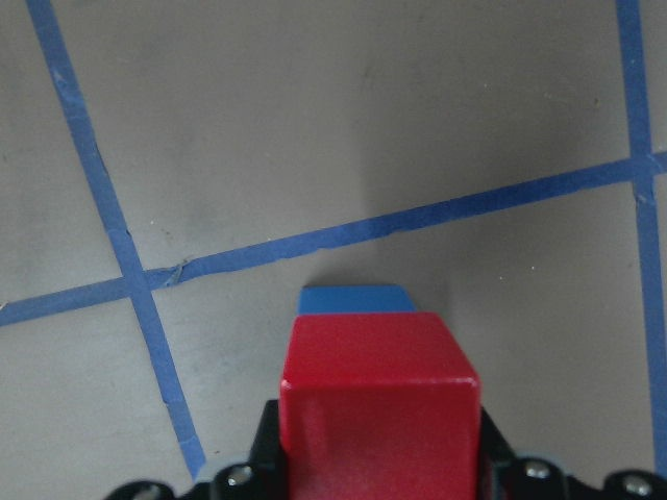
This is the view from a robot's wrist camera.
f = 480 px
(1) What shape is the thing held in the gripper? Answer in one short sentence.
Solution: It is a box-shaped block with flat faces.
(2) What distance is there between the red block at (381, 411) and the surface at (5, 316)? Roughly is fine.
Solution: 8 in
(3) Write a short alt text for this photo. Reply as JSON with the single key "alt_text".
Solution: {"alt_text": "A gripper holds a red block above a blue block on a grey surface marked with blue tape lines."}
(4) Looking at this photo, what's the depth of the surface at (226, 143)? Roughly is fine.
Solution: 8 in
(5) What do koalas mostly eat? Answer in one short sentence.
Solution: Koalas mostly eat eucalyptus leaves.
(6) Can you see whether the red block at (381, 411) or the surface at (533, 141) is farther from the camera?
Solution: The surface at (533, 141)
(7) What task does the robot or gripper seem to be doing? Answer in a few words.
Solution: Stacking blocks
